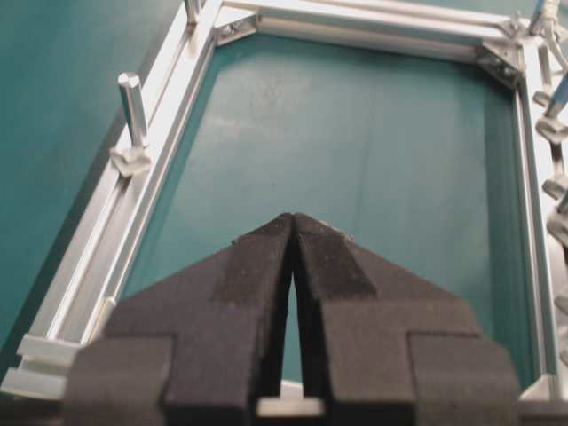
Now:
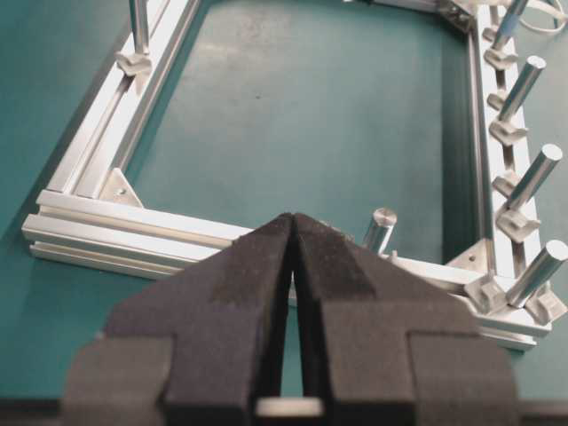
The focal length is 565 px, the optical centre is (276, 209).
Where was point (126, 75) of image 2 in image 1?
[122, 177]
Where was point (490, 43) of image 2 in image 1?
[542, 109]
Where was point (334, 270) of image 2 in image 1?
on the gripper
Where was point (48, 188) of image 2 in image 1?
[31, 332]
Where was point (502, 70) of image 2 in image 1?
[558, 145]
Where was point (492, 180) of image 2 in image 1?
[552, 294]
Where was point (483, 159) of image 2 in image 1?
[540, 260]
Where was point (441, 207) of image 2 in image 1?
[491, 321]
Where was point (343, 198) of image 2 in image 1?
hidden
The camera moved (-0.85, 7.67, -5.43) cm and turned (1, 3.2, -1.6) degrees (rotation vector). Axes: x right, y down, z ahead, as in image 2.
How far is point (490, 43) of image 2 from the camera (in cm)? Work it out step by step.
Match in image 1: (542, 109)
Lens distortion: small
Corrected for the turn = (542, 109) rotated by (-1, -3.2, 1.6) degrees = (506, 128)
Disparity in y = 128 - 43 = 85 px
Pixels from centre = 128 - 209 = -81 px
Depth = (focal length * move down - pixels from centre * move ahead) / disparity = (565 * 7.67 - (-81) * (-5.43)) / 85 = (4333.55 - 439.83) / 85 = 3893.72 / 85 = 45.8 cm
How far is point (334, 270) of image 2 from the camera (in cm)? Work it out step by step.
Match in image 1: it moves with the camera, so can't triangulate
Depth ≈ 9.5 cm
